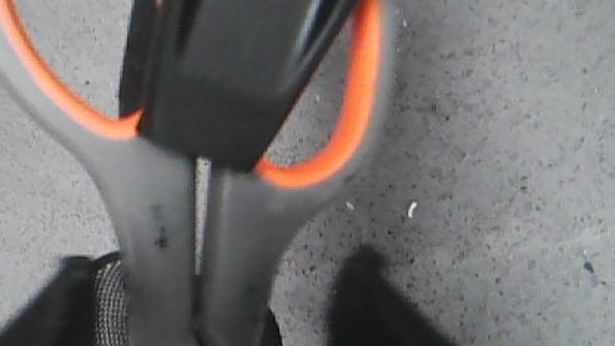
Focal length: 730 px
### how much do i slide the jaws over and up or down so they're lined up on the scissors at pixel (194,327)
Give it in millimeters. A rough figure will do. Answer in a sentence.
3 millimeters to the left and 7 millimeters down should do it.

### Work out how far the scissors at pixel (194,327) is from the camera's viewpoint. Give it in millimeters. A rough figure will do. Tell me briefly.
Around 124 millimeters.

